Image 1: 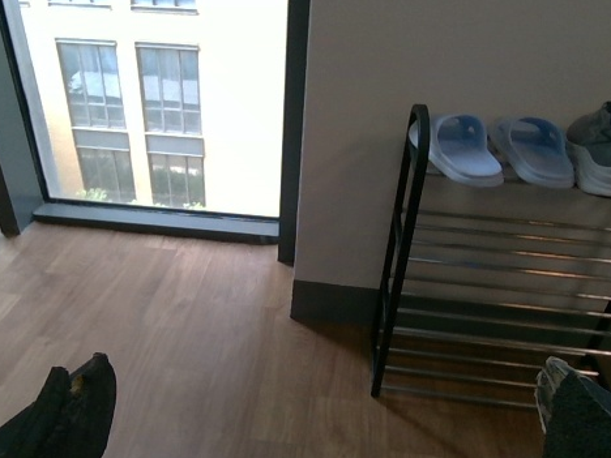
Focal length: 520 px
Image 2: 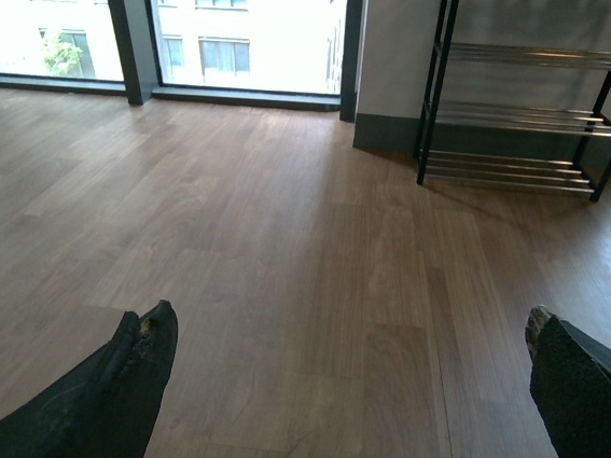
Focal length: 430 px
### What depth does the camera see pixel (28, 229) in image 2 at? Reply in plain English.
I'd estimate 101cm.

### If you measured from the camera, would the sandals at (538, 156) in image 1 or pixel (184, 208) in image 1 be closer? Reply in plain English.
I'd say the sandals at (538, 156) in image 1.

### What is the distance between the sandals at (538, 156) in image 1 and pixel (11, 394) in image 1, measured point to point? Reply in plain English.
That's roughly 104cm.

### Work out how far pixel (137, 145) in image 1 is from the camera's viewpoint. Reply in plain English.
Estimated at 149cm.

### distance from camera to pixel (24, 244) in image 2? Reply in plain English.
About 95cm from the camera.

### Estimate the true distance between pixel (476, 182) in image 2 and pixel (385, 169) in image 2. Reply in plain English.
Around 25cm, point to point.

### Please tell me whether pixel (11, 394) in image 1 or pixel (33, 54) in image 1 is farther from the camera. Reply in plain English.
Pixel (33, 54) in image 1 lies farther out.

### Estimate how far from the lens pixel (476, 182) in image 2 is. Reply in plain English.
Roughly 117cm.

